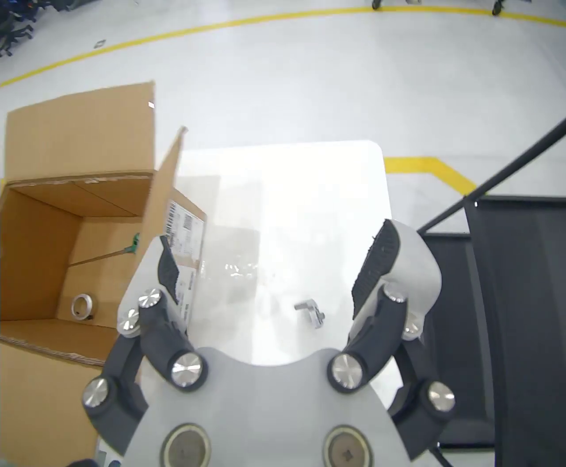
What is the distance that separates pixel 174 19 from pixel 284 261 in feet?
8.30

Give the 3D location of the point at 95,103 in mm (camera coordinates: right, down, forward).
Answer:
(-253, -168, 279)

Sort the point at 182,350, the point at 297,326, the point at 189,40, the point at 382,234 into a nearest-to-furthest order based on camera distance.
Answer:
1. the point at 182,350
2. the point at 382,234
3. the point at 297,326
4. the point at 189,40

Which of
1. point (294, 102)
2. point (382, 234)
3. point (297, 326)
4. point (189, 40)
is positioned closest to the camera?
point (382, 234)

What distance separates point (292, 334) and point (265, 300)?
71 millimetres

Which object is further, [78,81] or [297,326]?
[78,81]

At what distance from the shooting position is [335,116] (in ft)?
4.00

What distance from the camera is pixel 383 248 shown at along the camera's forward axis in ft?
0.30

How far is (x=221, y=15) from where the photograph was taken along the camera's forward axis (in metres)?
1.69

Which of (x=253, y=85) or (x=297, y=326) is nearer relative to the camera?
(x=297, y=326)

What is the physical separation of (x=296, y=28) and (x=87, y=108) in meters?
1.86

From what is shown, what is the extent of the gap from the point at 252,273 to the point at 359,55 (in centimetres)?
170.8

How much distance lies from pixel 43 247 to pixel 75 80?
2219 millimetres

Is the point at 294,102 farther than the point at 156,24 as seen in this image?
No

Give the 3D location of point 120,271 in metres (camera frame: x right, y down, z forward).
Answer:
(-0.306, 0.095, 0.405)

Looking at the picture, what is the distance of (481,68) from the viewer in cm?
121.7

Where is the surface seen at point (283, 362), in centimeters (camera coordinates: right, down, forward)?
(1.3, 22.3, 32.7)

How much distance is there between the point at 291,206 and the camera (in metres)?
0.40

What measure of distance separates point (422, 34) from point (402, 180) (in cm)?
133.7

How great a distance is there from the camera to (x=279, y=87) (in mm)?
1339

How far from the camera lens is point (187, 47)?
159.4 cm

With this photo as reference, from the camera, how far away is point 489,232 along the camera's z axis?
500 millimetres

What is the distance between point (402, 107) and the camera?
1.18 meters
